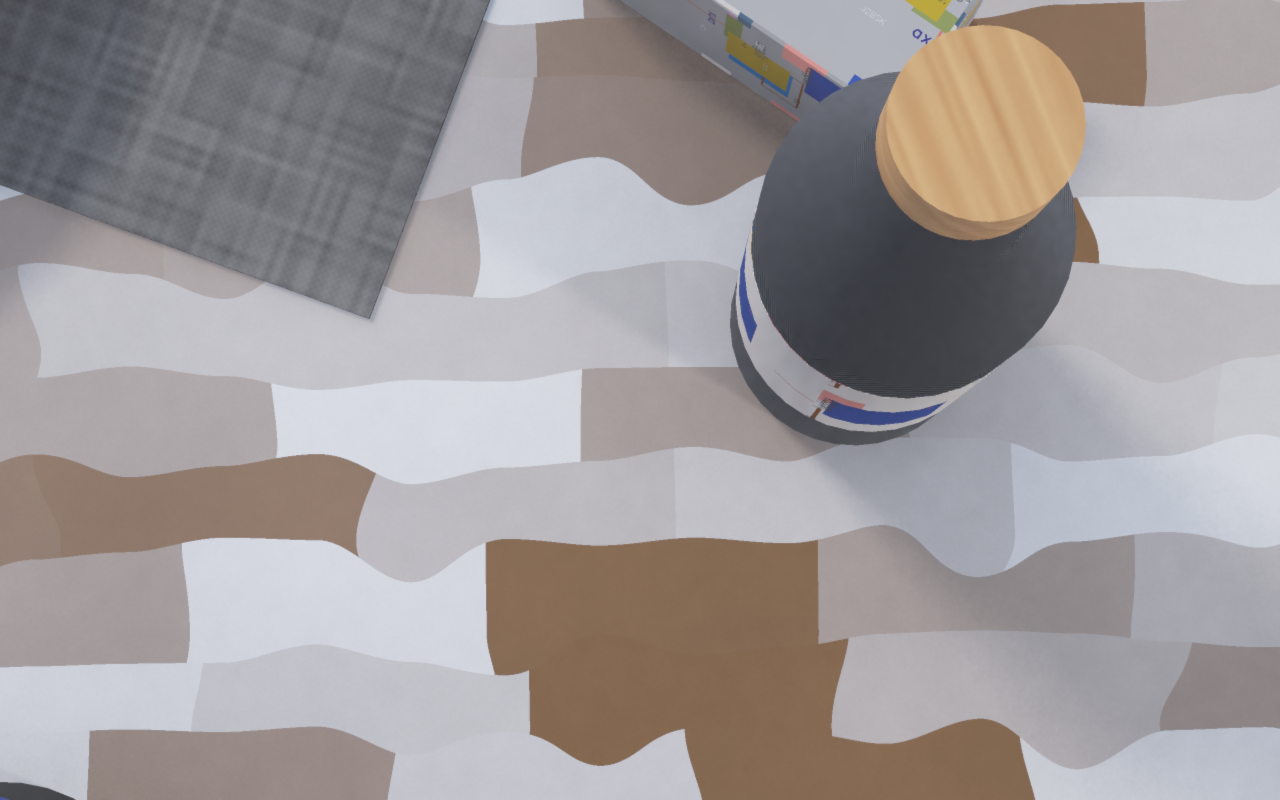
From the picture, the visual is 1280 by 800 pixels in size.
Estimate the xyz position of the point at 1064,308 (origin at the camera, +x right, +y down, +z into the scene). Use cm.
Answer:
(10.3, -2.2, 60.0)

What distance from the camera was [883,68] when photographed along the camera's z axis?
54.7 cm

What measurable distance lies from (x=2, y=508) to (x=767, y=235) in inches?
9.12

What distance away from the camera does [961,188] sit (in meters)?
0.369

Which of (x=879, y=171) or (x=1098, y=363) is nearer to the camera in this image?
(x=879, y=171)

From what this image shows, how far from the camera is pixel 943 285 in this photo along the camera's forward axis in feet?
1.390

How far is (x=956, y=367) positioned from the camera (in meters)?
0.454

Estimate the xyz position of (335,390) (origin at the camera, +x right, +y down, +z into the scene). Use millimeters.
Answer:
(-74, -2, 598)

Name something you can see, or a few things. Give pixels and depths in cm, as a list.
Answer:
- bottle (910, 237): 39.9 cm

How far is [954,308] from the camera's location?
0.432 meters

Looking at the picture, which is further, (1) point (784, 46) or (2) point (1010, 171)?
(1) point (784, 46)

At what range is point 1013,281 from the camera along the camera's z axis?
17.06 inches

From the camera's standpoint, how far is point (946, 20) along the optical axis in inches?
21.56

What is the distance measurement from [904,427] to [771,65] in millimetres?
89

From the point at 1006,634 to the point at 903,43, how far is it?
0.146 m

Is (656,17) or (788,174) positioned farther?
(656,17)

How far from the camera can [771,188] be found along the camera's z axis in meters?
0.459

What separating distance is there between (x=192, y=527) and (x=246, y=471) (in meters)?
0.019
